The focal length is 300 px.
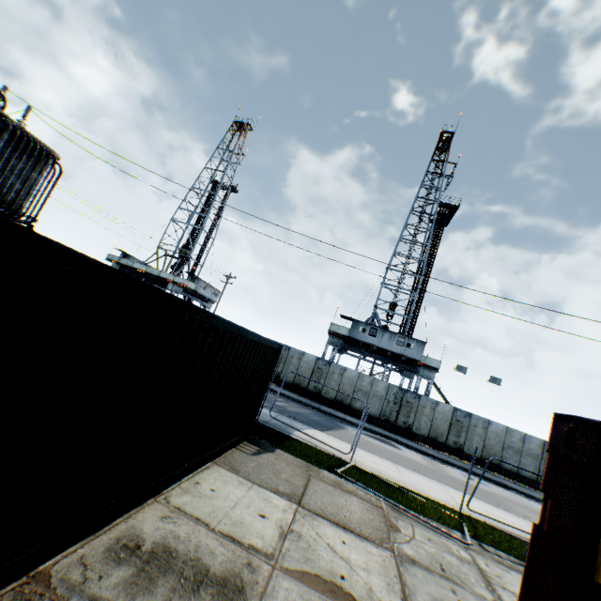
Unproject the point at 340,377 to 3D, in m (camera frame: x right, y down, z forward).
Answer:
(3.26, 6.32, 24.52)

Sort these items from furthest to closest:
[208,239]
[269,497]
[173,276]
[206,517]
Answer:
[208,239]
[173,276]
[269,497]
[206,517]

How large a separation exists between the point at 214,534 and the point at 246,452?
3702 millimetres

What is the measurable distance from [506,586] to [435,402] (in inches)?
711

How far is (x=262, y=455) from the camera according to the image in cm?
823

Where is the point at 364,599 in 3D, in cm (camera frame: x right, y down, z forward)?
(91, 422, 424)

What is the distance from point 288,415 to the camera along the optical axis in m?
15.9

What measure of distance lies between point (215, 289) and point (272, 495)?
41557 mm

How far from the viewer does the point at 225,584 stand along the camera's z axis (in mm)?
3629

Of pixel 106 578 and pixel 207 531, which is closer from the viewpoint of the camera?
pixel 106 578

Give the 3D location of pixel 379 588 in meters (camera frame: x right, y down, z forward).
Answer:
(1.21, 4.40, 4.60)

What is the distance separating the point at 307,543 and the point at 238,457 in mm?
2962

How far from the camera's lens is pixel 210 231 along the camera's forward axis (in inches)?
1918

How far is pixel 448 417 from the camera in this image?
2258cm

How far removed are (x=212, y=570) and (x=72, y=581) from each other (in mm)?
1516

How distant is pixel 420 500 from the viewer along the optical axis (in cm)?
937

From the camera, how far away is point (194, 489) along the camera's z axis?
539 cm

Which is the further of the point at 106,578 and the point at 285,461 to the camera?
the point at 285,461

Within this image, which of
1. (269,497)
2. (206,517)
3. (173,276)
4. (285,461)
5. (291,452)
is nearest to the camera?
(206,517)

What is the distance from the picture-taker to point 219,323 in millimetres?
5145

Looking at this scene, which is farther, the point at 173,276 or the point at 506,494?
the point at 173,276

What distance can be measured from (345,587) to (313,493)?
277cm

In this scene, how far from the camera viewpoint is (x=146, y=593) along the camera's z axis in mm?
3154
